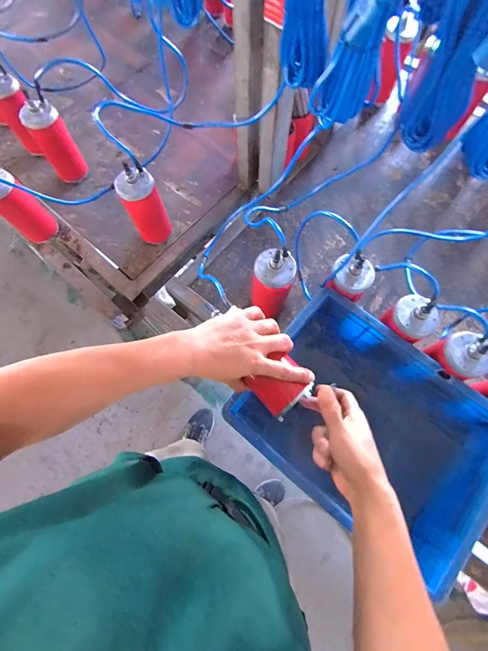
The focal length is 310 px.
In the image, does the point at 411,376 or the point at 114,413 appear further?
the point at 114,413

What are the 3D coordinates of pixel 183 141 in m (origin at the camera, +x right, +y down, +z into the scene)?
(-0.158, -0.479, 0.815)

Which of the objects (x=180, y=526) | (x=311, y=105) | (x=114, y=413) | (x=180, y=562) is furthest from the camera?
(x=114, y=413)

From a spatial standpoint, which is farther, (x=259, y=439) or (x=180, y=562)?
(x=259, y=439)

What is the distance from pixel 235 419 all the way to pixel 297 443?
0.101 meters

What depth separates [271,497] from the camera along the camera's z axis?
1.280 meters

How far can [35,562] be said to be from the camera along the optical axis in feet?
0.683

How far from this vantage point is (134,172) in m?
0.603

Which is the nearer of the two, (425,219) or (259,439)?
(259,439)

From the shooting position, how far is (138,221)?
668mm

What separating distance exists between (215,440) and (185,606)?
1.170m

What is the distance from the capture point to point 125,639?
0.625 ft

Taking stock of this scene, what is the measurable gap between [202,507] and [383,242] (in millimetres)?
695

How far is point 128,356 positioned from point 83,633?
9.57 inches

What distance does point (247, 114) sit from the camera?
62.1cm

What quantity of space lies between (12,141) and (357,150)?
952 mm

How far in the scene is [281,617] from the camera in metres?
0.329

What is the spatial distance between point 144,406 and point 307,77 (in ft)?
4.284

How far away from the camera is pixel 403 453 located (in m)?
0.561

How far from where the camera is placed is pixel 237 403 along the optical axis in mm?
504

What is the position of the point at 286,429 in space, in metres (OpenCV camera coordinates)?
(0.066, 0.162, 0.489)

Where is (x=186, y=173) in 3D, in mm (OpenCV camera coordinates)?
(-152, -404, 833)

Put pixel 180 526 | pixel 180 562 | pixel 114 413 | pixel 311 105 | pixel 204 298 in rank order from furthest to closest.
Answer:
pixel 114 413 → pixel 204 298 → pixel 311 105 → pixel 180 526 → pixel 180 562
